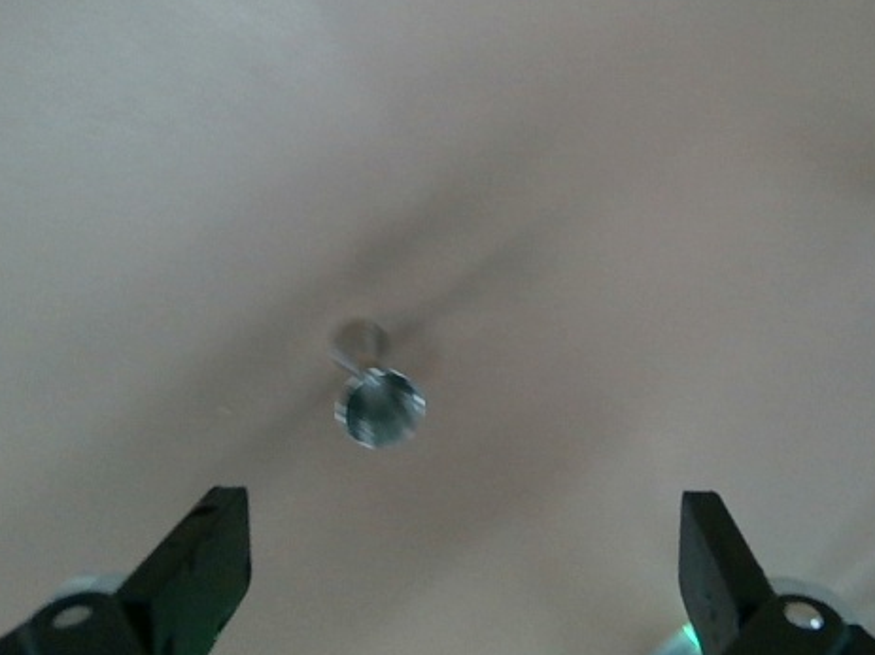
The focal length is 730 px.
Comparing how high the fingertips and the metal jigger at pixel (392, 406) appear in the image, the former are lower.
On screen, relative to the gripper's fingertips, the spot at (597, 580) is lower.
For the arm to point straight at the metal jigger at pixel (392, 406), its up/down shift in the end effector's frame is 8.0 centimeters down.
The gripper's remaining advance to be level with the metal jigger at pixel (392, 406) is 29.6 centimeters.
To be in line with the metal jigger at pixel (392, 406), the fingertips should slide 6.9 centimeters to the left.
